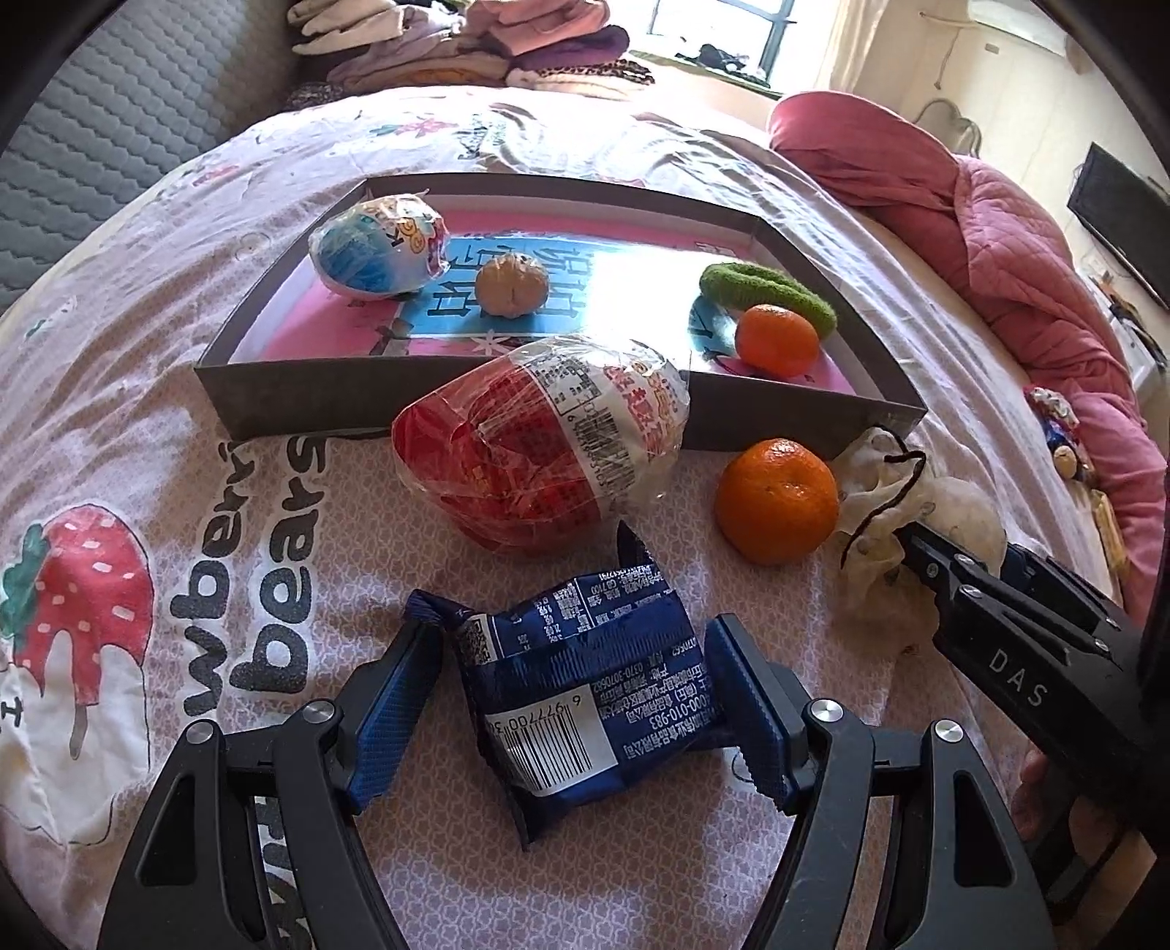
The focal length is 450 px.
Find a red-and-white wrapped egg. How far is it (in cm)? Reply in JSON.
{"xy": [541, 451], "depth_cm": 9.7}
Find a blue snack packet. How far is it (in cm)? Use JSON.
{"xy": [585, 695], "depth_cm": 9.0}
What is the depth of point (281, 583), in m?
0.108
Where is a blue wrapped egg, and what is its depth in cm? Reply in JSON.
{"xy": [376, 249], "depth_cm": 15.0}
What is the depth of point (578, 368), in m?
0.099
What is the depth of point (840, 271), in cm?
33.3
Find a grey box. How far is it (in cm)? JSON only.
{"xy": [329, 400], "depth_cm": 13.0}
